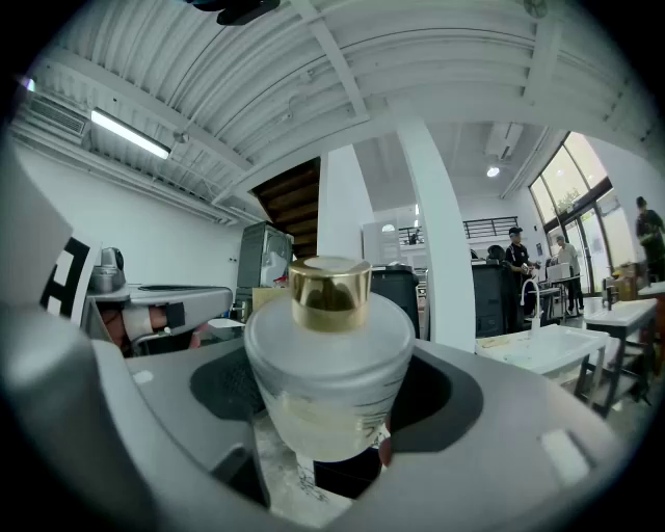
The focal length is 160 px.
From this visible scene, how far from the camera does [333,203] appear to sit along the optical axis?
1501 millimetres

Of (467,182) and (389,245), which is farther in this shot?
(467,182)

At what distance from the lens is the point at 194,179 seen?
1.918 meters

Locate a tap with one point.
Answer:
(536, 320)

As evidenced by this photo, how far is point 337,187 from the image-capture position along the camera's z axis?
1.626 m

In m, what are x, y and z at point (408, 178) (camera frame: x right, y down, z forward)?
(2.532, -2.825, 4.648)

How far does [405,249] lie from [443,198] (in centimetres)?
458.6

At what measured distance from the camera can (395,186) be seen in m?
5.079

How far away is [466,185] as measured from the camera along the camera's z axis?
13.360 ft

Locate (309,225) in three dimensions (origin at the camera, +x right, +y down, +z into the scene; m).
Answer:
(-0.388, -0.582, 2.479)

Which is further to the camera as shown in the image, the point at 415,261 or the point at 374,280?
the point at 415,261

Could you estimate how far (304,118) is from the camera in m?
1.284

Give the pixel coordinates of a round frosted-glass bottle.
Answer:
(330,374)

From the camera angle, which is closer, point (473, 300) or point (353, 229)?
point (473, 300)

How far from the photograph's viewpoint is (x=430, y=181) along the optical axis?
799mm

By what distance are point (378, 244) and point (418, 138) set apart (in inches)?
56.67

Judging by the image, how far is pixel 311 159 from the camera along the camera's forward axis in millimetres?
1738

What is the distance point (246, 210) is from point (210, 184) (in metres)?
0.809

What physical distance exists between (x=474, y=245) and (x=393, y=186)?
3365 mm
